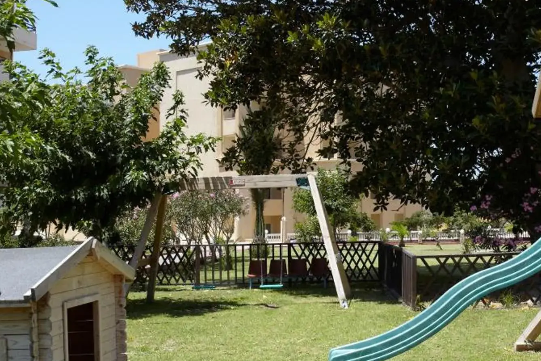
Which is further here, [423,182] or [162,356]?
[423,182]

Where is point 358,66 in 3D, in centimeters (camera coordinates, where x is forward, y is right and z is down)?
(2036, 196, -251)

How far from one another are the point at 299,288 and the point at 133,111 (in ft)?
26.1

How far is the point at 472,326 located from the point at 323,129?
12.6 m

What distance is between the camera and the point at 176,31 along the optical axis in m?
24.9

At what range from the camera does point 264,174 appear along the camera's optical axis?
80.3ft

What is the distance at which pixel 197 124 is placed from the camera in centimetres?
6795

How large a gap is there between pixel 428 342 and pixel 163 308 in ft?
26.3

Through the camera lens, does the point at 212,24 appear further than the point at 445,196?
Yes

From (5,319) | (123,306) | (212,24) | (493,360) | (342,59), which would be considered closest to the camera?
(5,319)

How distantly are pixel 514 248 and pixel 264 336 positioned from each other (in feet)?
45.8

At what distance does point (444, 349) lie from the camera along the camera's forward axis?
550 inches

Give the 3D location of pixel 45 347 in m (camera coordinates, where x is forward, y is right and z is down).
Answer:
(6.25, -1.47, 1.11)

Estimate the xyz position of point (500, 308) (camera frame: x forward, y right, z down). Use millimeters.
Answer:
(19319, 4913, 2740)

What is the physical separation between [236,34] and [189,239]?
1666 centimetres

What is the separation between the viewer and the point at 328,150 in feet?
80.1

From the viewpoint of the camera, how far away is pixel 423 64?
19874mm

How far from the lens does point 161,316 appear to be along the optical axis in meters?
19.5

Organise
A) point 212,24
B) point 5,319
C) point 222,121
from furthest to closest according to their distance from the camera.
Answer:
1. point 222,121
2. point 212,24
3. point 5,319

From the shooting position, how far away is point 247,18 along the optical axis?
21674 mm

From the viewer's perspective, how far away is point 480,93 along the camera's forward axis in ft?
60.8

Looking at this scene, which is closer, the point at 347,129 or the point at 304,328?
the point at 304,328

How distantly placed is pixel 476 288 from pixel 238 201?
3417 cm
